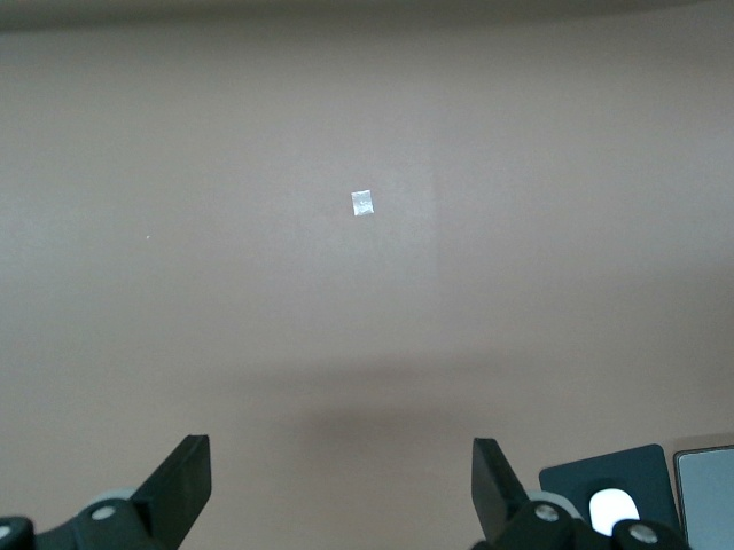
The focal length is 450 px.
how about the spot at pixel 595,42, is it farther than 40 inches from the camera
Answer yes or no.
No
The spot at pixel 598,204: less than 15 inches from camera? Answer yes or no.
No
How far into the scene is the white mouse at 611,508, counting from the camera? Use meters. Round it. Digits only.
0.55
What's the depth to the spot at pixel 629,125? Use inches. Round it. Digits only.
22
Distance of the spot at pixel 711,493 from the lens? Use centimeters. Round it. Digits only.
55
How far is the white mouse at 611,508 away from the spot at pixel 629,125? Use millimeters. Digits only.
478
